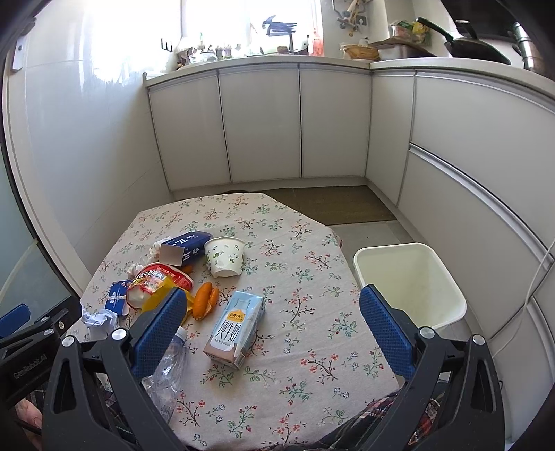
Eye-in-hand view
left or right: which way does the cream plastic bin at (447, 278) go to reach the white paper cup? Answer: left
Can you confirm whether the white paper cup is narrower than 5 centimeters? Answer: No.
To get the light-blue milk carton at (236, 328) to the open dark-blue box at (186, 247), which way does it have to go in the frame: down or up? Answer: up
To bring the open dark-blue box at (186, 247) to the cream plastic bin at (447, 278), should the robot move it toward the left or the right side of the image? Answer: right
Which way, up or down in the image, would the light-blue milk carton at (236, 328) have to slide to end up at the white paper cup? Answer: up
